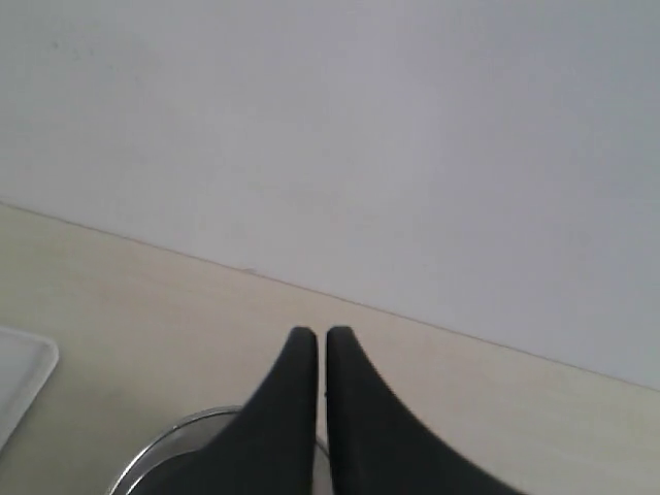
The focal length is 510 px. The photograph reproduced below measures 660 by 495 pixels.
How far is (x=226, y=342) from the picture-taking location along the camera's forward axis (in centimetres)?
62.9

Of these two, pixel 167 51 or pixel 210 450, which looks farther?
pixel 167 51

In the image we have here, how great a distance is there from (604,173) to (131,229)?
1.948ft

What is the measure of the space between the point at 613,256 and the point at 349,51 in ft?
1.136

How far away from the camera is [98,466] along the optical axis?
50.7 cm

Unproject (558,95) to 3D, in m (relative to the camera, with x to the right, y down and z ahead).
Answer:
(0.201, -0.113, 0.449)

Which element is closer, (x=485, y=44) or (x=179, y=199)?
(x=485, y=44)

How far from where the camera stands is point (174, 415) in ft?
1.819

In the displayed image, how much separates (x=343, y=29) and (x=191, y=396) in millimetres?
420

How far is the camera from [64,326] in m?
0.619

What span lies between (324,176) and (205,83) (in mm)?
160

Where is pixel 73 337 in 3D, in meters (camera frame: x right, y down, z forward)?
(-0.303, 0.134, 0.608)

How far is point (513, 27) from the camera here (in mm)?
425

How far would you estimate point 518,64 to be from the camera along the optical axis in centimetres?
44.1

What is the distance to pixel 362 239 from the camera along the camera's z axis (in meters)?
0.619

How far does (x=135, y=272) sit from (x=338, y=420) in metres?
0.667

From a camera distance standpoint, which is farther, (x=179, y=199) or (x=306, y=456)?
(x=179, y=199)

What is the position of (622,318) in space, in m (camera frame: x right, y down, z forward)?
(0.336, 0.107, 0.588)

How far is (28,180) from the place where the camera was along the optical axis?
0.714 metres

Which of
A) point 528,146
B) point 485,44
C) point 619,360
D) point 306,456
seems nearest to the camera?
point 306,456

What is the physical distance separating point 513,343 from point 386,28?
438 millimetres

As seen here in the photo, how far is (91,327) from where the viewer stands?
0.622 m

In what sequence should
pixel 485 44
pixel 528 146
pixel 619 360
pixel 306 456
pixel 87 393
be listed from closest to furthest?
pixel 306 456
pixel 485 44
pixel 528 146
pixel 87 393
pixel 619 360
